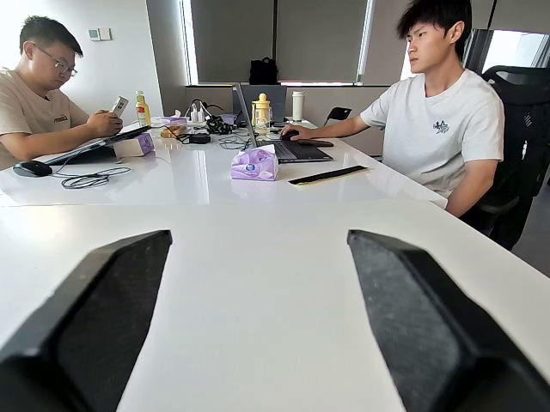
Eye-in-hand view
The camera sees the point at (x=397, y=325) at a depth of 7 centimeters.
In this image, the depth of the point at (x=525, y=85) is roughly 91 centimeters.
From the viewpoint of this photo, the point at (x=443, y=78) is 79 centimeters away.
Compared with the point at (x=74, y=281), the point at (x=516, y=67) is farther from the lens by 88 centimeters.
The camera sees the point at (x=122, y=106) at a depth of 100 centimeters.
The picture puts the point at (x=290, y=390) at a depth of 20 centimeters.
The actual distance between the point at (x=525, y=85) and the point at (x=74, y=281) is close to 137 centimeters.
